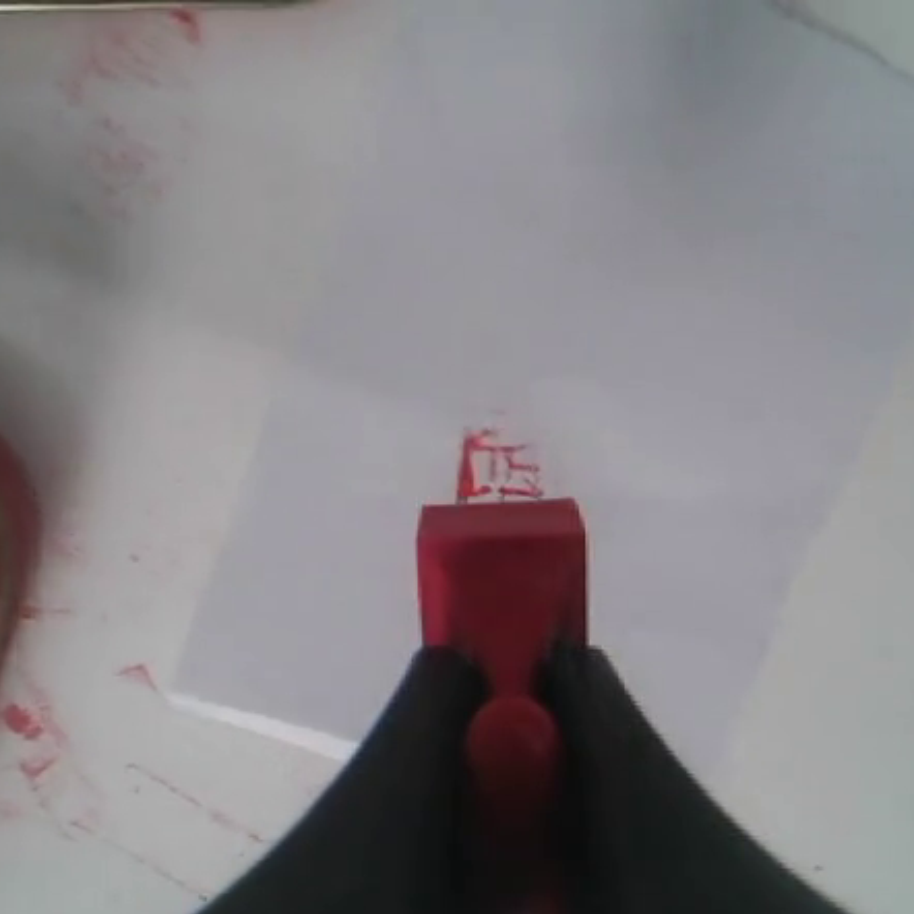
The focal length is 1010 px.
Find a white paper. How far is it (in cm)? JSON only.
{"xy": [646, 238], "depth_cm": 18.7}
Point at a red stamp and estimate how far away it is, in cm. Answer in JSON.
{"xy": [499, 470], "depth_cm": 19.0}
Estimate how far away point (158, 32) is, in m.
0.168
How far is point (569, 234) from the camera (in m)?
0.184
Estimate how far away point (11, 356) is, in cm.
17.3
